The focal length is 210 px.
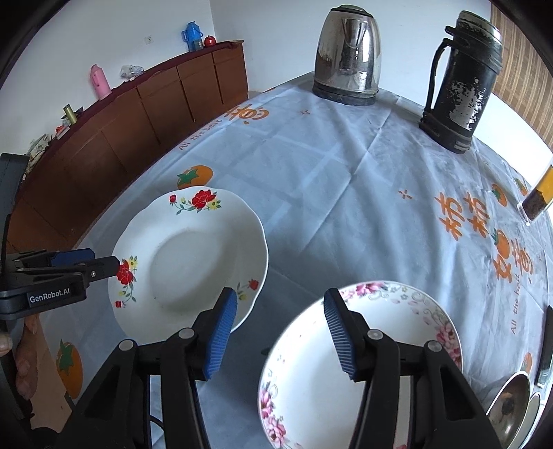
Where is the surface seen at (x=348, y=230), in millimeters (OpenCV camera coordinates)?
(76, -8, 223)

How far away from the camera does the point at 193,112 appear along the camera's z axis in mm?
1656

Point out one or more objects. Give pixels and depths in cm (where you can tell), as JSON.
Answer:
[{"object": "glass jar", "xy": [537, 197]}, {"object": "black flask", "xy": [460, 79]}, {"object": "steel kettle", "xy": [349, 66], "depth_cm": 32.4}, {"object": "light blue tablecloth", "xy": [346, 180], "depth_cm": 26.1}]

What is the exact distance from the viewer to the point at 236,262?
0.642 ft

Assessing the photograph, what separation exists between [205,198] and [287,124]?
21.8cm

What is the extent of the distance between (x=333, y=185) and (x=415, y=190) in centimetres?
12.5

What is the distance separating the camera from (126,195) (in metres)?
0.27

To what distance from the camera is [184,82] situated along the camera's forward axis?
135.8cm

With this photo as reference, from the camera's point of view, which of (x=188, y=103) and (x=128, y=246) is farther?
(x=188, y=103)

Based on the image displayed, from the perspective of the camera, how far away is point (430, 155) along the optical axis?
0.29 m

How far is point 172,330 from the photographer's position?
162 mm

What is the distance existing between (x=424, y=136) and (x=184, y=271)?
488mm

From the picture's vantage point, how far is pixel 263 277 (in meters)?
0.17

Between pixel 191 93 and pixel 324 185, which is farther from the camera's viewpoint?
pixel 191 93

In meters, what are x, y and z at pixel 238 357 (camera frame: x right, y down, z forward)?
(-0.035, 0.105, 0.162)

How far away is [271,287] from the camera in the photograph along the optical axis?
0.640 ft

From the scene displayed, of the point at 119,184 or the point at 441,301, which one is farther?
the point at 119,184

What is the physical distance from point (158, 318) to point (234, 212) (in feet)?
0.43
